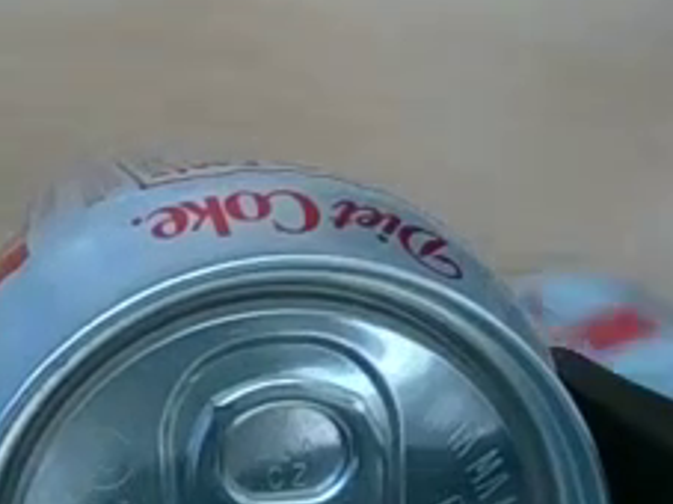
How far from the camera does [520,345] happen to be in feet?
0.278

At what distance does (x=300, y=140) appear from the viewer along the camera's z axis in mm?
219

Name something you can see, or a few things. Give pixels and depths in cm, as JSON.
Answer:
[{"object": "Diet Coke can", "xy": [259, 496], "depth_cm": 8.1}]

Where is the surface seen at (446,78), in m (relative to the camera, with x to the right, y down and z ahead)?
(0.023, -0.039, 0.225)

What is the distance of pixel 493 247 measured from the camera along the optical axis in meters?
0.239

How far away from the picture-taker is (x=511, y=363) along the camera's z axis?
85 mm

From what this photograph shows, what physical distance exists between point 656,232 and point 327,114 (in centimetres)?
8.8

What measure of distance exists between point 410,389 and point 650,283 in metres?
0.182

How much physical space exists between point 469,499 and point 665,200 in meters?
0.178

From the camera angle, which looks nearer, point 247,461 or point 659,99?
point 247,461

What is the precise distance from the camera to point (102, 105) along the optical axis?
204 mm

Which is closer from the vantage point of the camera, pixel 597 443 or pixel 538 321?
pixel 597 443

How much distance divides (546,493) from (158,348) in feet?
0.117

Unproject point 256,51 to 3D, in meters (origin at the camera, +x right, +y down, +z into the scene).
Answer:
(-0.018, -0.044, 0.211)

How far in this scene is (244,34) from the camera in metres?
0.209

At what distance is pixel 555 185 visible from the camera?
0.784 feet

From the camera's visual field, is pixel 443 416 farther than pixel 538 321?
No

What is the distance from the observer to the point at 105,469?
77 mm
